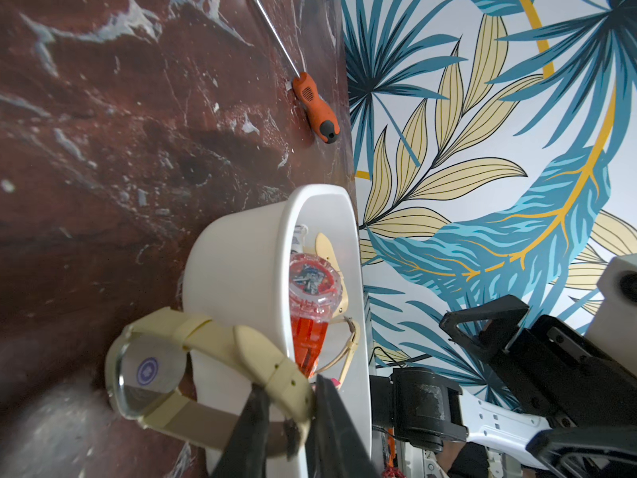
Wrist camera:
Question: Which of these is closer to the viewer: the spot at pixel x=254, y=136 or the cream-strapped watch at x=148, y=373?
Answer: The cream-strapped watch at x=148, y=373

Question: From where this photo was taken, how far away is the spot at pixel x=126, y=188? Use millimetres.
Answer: ~105 millimetres

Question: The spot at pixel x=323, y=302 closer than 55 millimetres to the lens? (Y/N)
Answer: N

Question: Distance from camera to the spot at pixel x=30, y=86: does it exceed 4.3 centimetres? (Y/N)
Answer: Y

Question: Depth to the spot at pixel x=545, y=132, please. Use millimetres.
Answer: ~564 millimetres

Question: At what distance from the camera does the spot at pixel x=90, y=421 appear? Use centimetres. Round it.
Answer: ~9 centimetres

